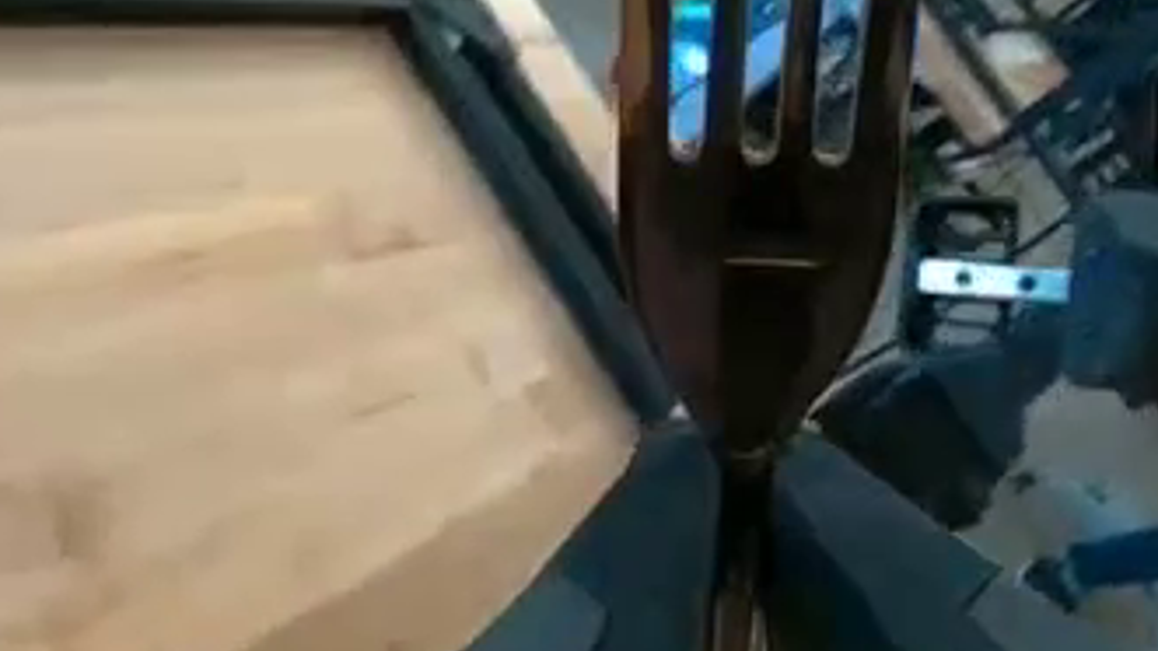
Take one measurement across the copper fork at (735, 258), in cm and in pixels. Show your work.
Actual size ≈ 2.1 cm
Opposite edges: (625, 252), (883, 268)
Size in the image = √((883 - 625)² + (268 - 252)²) = 258 px
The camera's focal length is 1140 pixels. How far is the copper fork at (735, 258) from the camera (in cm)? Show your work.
Depth = focal length · actual size / size in the image = 1140 · 2.1 / 258 = 9.3 cm
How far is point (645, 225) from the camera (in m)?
0.094
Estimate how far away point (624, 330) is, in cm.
64.1
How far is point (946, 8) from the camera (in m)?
2.083
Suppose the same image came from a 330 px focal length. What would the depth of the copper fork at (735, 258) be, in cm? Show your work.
Depth = focal length · actual size / size in the image = 330 · 2.1 / 258 = 2.7 cm
